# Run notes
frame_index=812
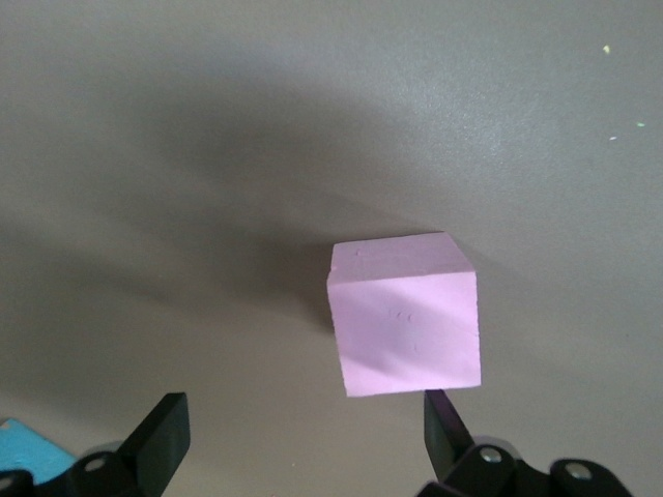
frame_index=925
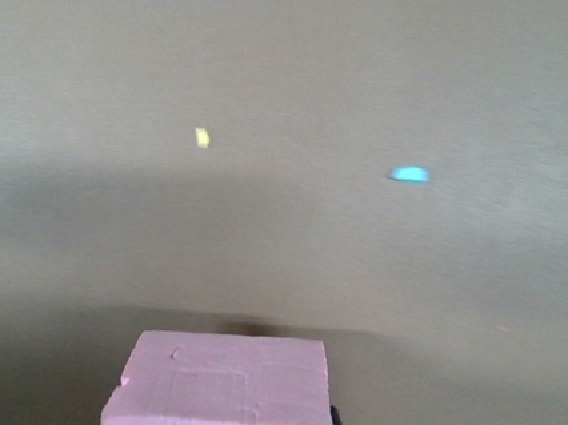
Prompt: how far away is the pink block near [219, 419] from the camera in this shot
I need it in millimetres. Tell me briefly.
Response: Estimated at 120 millimetres.

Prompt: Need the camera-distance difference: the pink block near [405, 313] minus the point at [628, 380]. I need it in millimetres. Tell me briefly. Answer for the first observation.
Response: Estimated -71 millimetres.

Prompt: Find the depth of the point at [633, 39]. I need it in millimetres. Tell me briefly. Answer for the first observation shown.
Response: The camera is 187 millimetres from the point at [633, 39].

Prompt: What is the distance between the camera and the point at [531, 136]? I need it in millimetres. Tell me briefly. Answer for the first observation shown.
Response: Somewhere near 203 millimetres.

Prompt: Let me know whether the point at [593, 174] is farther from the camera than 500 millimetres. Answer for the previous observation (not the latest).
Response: no

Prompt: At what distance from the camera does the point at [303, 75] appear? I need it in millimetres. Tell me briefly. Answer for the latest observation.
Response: About 217 millimetres from the camera.

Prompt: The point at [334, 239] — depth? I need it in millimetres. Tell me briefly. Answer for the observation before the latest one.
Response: 226 millimetres.

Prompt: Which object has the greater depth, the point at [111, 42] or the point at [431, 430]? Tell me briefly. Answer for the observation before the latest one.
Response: That's the point at [111, 42].

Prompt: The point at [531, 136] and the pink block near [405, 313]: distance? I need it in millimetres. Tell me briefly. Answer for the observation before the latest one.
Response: 114 millimetres

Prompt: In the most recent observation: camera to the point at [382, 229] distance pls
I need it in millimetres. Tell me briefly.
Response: 218 millimetres from the camera.

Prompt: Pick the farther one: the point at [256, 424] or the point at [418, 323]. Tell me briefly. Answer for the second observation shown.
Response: My answer is the point at [418, 323].

